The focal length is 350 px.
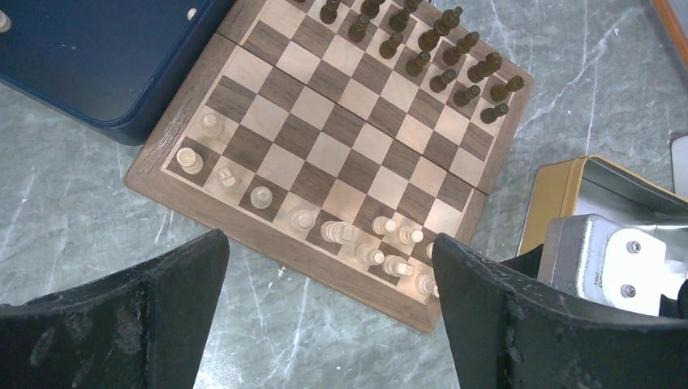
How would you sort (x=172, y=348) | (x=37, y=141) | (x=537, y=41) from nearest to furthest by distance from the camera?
(x=172, y=348)
(x=37, y=141)
(x=537, y=41)

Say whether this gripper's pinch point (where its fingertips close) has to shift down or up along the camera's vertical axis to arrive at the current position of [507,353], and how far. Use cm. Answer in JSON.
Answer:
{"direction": "down", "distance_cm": 1.9}

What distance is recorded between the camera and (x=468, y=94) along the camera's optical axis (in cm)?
32.4

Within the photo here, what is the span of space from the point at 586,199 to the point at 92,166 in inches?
19.82

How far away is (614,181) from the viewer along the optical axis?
38.4cm

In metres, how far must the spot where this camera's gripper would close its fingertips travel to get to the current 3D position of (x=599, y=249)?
0.12

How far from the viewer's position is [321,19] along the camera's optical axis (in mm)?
312

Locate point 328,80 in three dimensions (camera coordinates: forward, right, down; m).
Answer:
(0.309, -0.012, -0.103)

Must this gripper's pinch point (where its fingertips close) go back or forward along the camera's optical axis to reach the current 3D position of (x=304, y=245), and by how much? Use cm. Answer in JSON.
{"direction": "forward", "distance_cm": 14.4}

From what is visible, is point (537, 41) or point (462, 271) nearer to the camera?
point (462, 271)

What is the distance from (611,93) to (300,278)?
17.30 inches

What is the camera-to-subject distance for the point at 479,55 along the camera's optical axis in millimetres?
354

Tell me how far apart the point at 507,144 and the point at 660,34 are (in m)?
0.32

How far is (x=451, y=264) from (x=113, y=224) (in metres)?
0.27

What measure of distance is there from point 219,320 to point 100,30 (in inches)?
10.26

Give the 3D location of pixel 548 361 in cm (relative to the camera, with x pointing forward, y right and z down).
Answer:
(6.5, 3.9, 3.1)

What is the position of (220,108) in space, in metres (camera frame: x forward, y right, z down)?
(0.284, -0.100, -0.072)

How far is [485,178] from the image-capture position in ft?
1.12

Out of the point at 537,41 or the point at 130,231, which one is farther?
the point at 537,41

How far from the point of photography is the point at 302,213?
11.38 inches

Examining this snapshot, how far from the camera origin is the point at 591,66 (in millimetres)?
426

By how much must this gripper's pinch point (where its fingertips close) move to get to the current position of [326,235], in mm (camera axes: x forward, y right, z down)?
(145, -8, 15)

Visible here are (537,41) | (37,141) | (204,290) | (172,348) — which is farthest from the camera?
(537,41)

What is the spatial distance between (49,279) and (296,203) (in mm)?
196

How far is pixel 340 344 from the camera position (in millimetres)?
319

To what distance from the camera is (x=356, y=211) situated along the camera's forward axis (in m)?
0.31

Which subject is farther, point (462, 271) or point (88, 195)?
point (88, 195)
